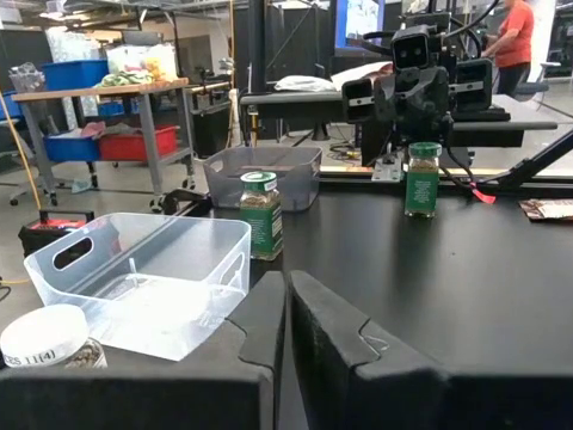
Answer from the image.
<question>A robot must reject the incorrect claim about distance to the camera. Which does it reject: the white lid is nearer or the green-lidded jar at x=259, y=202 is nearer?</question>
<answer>the green-lidded jar is nearer</answer>
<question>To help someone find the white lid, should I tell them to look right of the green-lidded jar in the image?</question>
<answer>no</answer>
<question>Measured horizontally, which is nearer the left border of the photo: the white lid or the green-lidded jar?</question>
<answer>the white lid</answer>
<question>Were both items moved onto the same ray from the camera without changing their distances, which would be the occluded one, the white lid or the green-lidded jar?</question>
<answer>the green-lidded jar</answer>
